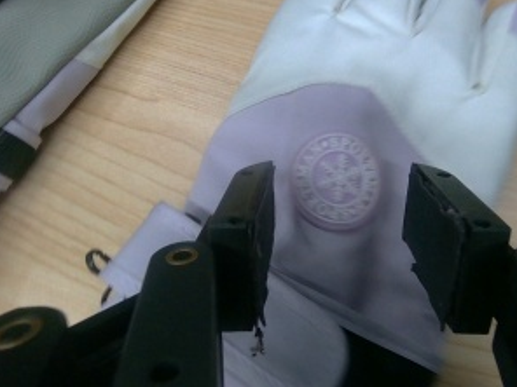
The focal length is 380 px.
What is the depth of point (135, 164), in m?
0.165
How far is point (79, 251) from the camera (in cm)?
15.2
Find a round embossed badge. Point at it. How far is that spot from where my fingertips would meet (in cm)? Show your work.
Where the fingertips would meet: pixel (333, 199), depth: about 11.2 cm
Round embossed badge: pixel (336, 164), depth: about 9.9 cm
Forward = object depth - fingertip depth = 9.9 - 11.2 = -1.3 cm
Right of the fingertips: about 0.0 cm
Down from the fingertips: about -1.0 cm
Straight-line distance = sqrt(forward^2 + right^2 + down^2) = sqrt((-1.3)^2 + 0.0^2 + (-1.0)^2) = 1.6 cm
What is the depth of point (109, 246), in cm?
15.2
